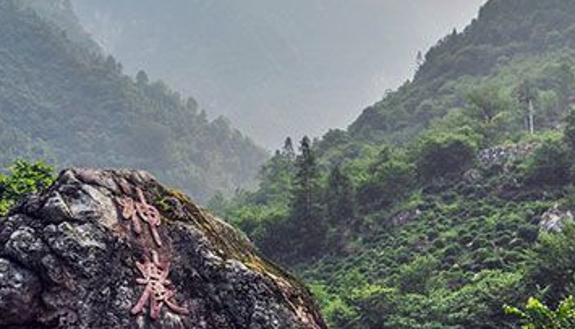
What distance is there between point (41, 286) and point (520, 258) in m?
17.6

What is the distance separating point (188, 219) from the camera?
14.5 meters

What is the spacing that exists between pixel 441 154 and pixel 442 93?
3013 centimetres

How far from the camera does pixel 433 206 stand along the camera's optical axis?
33651 mm

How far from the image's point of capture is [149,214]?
13.7 m

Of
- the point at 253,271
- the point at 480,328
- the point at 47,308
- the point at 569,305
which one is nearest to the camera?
the point at 569,305

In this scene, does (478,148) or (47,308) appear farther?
(478,148)

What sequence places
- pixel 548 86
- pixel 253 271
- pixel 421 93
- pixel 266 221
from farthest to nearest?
1. pixel 421 93
2. pixel 548 86
3. pixel 266 221
4. pixel 253 271

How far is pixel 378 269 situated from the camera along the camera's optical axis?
28.3m

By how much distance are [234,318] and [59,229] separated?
371cm

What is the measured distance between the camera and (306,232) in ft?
112

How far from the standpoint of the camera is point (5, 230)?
12388mm

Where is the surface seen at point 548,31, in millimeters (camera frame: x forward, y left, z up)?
(71213, -29647, 15230)

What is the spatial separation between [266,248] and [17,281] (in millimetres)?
23644

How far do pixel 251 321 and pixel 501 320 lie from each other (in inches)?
314

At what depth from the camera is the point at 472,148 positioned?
118ft

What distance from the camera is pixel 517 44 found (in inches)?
2794

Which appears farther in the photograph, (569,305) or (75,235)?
(75,235)

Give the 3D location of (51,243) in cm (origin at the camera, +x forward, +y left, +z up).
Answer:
(1217, 409, -142)

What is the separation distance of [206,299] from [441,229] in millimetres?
19238

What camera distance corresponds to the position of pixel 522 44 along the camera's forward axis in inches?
2793

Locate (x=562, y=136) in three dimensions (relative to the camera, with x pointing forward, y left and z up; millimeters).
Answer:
(32645, -14520, 1507)

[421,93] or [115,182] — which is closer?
[115,182]
